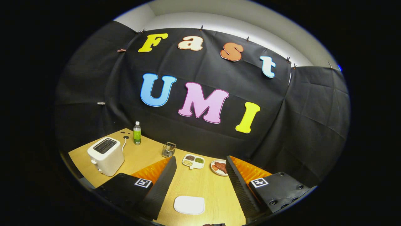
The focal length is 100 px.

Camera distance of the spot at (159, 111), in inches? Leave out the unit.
31.5
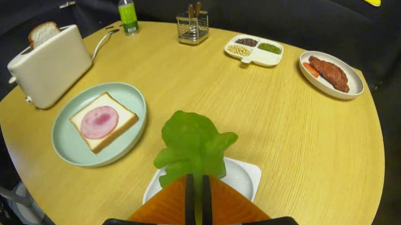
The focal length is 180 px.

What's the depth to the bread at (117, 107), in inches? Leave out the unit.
11.7
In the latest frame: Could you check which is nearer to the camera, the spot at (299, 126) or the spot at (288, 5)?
spot at (299, 126)
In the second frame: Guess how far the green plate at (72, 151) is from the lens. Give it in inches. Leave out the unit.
9.9
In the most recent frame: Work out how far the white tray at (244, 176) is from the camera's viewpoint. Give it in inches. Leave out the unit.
8.6
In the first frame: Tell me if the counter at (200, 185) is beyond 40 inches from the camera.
no
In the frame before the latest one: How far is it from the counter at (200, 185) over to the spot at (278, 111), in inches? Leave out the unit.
36.7
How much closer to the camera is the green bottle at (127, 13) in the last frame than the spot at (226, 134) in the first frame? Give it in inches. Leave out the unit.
11.8
